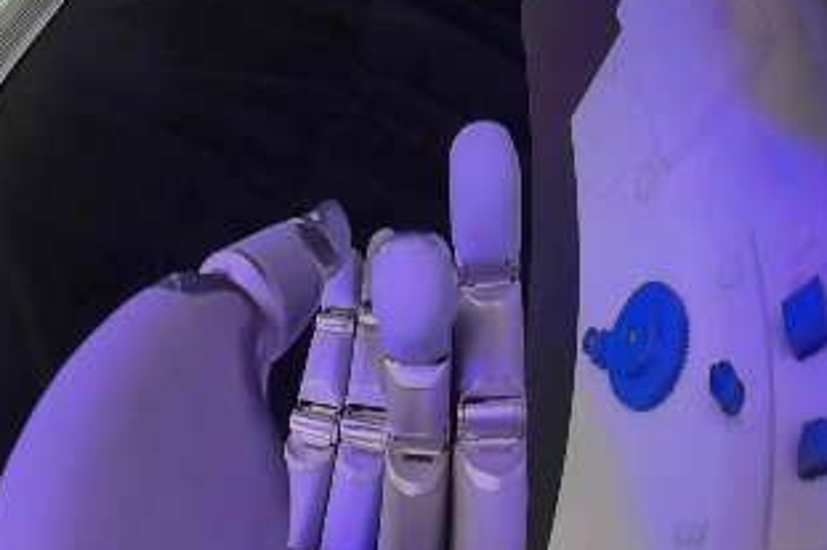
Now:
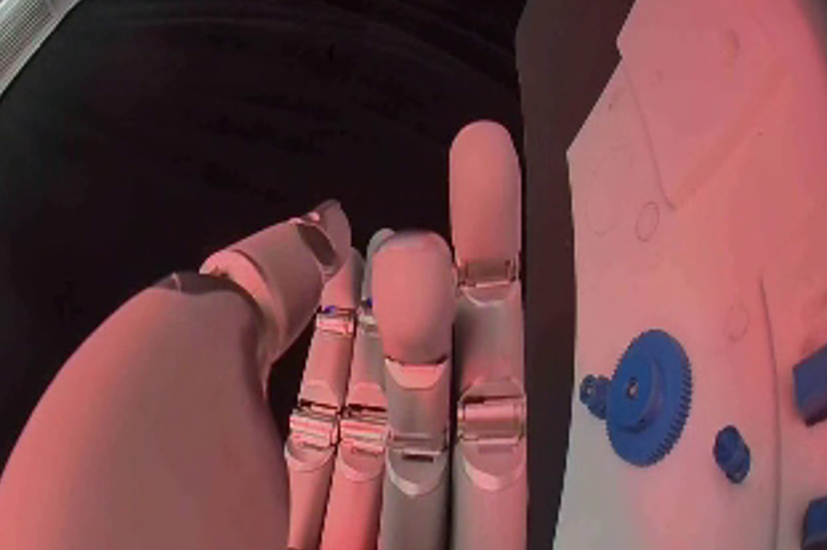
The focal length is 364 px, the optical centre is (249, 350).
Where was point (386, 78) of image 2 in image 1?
[392, 51]
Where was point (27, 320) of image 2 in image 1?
[38, 296]
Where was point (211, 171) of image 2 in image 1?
[219, 144]
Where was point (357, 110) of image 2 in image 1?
[363, 82]
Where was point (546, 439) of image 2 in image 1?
[551, 397]
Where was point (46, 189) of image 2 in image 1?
[54, 168]
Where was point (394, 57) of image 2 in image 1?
[400, 30]
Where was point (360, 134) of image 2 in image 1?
[366, 106]
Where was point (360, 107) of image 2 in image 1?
[366, 80]
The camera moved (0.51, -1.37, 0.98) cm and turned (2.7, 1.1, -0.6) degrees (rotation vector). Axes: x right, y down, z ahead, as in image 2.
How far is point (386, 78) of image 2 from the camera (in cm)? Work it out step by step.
Same point in image 1: (392, 51)
Lens distortion: too large to triangulate
Depth by eye ≈ 67.5 cm
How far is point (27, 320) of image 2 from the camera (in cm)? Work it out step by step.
Same point in image 1: (38, 296)
Lens distortion: too large to triangulate
Depth by eye ≈ 67.6 cm
